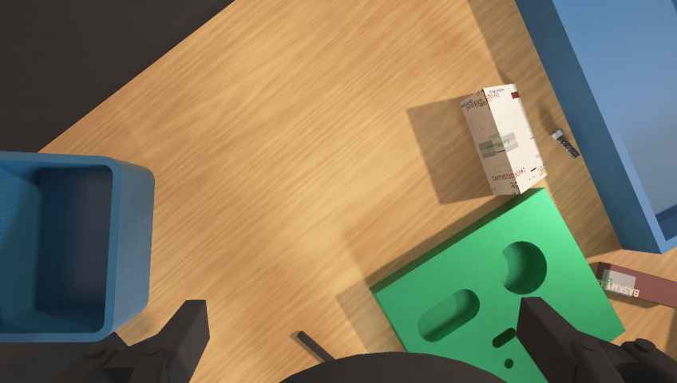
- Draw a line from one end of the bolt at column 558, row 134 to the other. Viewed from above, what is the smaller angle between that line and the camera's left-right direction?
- 46°
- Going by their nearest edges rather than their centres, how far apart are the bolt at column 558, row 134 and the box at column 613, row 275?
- 0.077 m
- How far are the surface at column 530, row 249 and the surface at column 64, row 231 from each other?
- 0.304 m
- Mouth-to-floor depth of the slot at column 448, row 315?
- 0.010 m
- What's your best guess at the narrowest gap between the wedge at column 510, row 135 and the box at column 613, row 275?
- 0.073 m
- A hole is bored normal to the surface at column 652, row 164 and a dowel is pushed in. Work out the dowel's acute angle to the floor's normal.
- 0°
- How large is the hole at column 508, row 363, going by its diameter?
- 0.006 m
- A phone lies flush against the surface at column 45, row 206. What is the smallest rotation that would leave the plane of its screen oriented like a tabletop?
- 0°
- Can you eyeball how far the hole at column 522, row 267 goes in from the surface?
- 0.016 m
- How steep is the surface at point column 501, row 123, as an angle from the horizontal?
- 38°
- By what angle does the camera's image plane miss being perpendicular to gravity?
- 7°
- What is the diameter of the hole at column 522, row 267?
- 0.035 m
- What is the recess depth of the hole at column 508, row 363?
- 0.004 m
